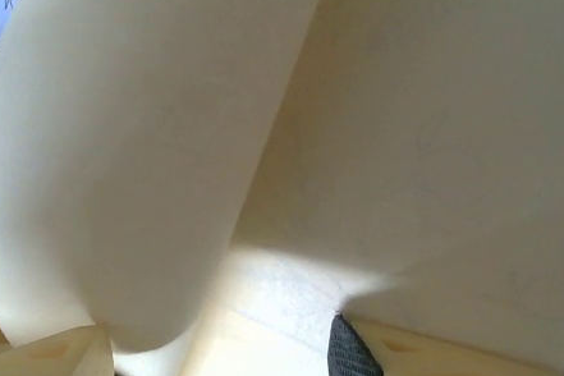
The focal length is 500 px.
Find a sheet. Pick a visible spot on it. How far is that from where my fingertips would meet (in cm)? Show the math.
Where the fingertips would meet: pixel (226, 345), depth ≈ 9.3 cm
Sheet: pixel (177, 105), depth ≈ 8.0 cm
Forward = object depth - fingertip depth = 8.0 - 9.3 = -1.3 cm
Right of the fingertips ≈ -0.8 cm
Down from the fingertips ≈ -4.4 cm
Distance = √(forward² + right² + down²) = √((-1.3)² + (-0.8)² + (-4.4)²) = 4.7 cm
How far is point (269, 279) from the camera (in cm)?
10.1
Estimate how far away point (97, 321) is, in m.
0.096
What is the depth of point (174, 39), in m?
0.076
